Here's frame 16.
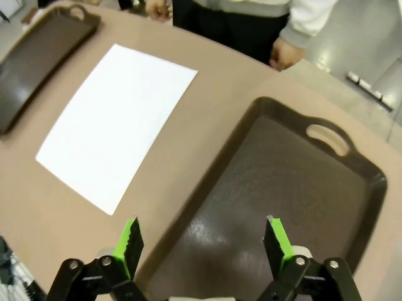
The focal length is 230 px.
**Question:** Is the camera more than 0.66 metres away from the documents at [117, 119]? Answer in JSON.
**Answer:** {"answer": false}

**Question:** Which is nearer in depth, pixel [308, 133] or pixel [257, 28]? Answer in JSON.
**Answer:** {"answer": "pixel [308, 133]"}

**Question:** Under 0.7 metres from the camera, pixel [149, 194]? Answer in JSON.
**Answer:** {"answer": true}

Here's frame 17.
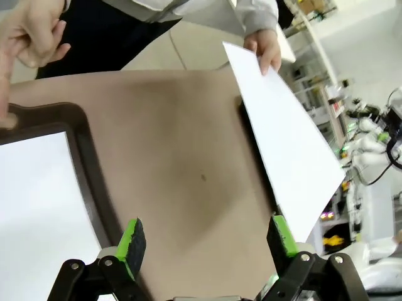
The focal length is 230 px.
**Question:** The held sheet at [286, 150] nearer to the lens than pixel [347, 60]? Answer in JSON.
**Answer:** {"answer": true}

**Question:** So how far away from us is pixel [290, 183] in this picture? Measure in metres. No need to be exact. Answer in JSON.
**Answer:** {"answer_m": 0.30}

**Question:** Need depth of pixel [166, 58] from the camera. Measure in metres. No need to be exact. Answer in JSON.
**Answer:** {"answer_m": 1.75}

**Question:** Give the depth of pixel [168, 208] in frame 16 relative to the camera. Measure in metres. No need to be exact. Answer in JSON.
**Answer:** {"answer_m": 0.33}

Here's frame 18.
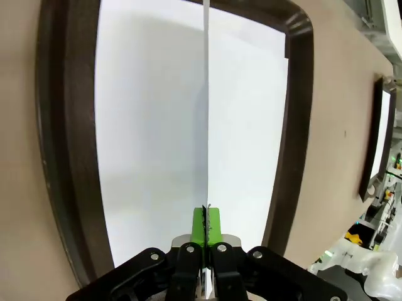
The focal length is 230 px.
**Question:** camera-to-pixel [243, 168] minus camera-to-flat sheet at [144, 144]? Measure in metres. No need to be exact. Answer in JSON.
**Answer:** {"answer_m": 0.07}

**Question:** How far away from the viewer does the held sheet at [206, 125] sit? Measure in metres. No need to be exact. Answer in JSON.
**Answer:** {"answer_m": 0.20}

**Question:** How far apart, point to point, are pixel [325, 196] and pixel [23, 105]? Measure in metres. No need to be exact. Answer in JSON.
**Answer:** {"answer_m": 0.51}

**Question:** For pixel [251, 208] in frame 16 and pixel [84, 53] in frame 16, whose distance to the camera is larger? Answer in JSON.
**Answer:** {"answer": "pixel [84, 53] in frame 16"}

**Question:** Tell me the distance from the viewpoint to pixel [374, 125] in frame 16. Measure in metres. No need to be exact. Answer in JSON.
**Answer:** {"answer_m": 1.37}

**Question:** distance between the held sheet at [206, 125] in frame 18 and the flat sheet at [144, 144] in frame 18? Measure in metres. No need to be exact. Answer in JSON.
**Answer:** {"answer_m": 0.06}

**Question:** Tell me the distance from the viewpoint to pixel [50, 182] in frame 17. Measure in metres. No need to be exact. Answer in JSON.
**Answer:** {"answer_m": 0.25}

